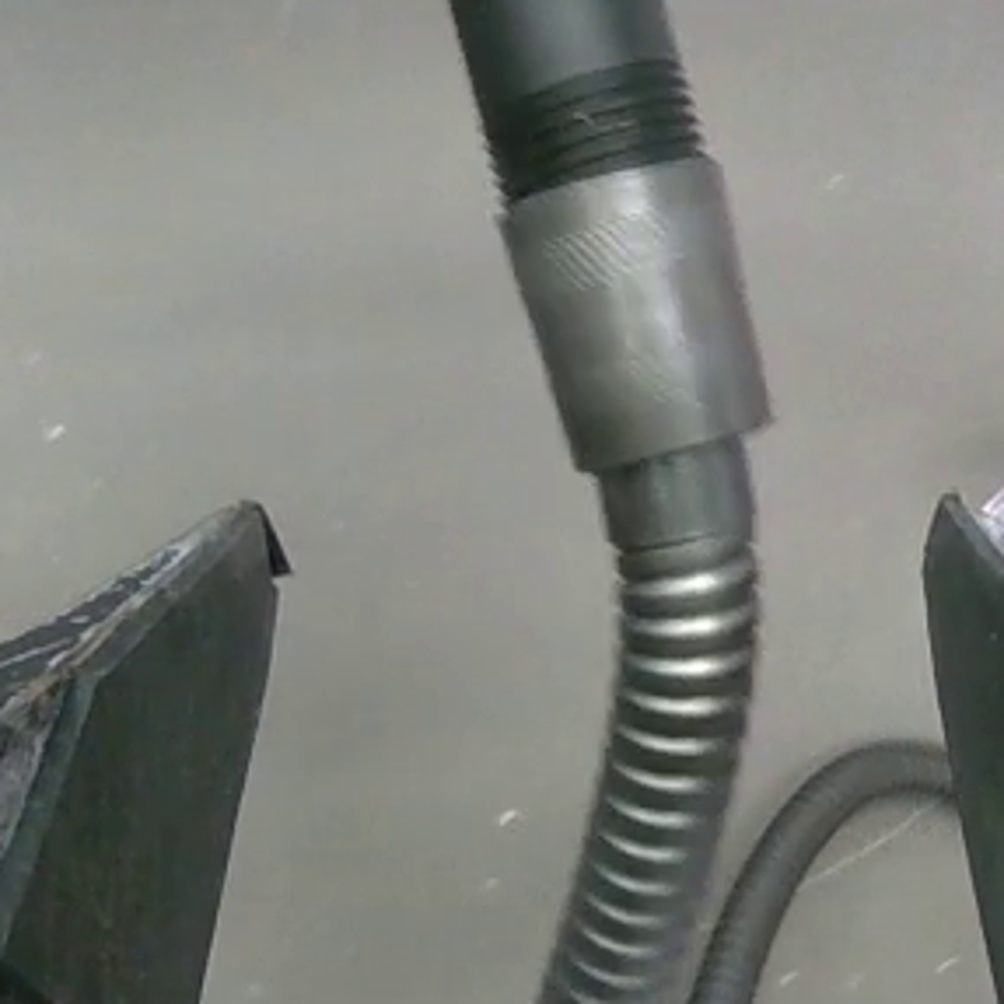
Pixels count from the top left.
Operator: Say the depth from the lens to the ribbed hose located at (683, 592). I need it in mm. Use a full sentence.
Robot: From the lens, the ribbed hose located at (683, 592) is about 130 millimeters away.
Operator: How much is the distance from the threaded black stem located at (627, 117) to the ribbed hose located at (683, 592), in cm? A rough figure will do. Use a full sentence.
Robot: Measured in 3D, the distance from the threaded black stem located at (627, 117) to the ribbed hose located at (683, 592) is 4 centimeters.
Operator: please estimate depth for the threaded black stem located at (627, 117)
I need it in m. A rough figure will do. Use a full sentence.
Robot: The threaded black stem located at (627, 117) is at a depth of 0.13 meters.
